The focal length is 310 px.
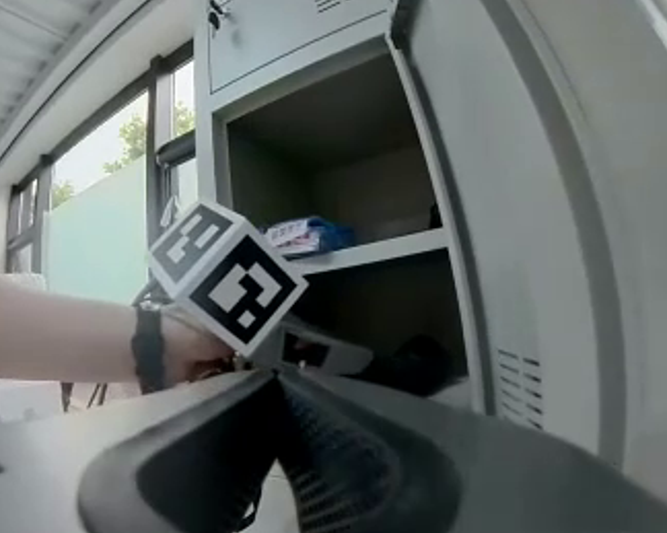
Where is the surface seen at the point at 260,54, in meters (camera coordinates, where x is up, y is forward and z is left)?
(0.266, 0.327, 0.087)

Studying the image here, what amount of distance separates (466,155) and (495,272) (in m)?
0.092

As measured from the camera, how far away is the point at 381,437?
7.4 cm

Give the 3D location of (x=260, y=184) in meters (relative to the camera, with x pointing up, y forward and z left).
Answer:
(0.122, 0.445, 0.109)

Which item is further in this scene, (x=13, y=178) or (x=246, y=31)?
(x=13, y=178)

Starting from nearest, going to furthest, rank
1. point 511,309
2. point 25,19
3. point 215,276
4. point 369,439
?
point 369,439 → point 215,276 → point 511,309 → point 25,19

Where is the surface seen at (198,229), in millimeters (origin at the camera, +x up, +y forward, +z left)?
(22, 184, 85)

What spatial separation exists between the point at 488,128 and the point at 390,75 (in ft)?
0.784

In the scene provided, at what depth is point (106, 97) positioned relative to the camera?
1.511m

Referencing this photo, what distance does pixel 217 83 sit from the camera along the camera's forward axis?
13.79 inches

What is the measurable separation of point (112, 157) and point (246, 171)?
1.749 m

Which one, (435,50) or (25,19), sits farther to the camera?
(25,19)

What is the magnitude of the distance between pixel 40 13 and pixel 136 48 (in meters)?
0.714

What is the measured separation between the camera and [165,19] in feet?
3.641

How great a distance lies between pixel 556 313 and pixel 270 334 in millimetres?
164

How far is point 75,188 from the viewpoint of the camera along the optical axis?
5.603ft

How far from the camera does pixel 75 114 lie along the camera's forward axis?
1.545m

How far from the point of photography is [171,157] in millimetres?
1273

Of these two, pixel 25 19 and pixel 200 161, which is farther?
pixel 25 19

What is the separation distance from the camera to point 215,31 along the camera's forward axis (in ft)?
1.165

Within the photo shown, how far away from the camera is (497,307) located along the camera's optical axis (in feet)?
0.767

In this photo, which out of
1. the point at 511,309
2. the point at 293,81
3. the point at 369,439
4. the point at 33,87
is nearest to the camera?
the point at 369,439

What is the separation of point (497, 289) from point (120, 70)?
2112 mm
